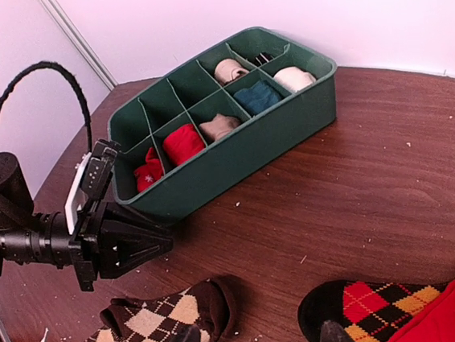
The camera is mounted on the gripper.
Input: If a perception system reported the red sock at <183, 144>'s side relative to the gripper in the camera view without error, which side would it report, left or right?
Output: left
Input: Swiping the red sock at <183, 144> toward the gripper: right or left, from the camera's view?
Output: right
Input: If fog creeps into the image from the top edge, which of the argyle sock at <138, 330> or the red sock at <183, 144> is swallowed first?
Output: the red sock
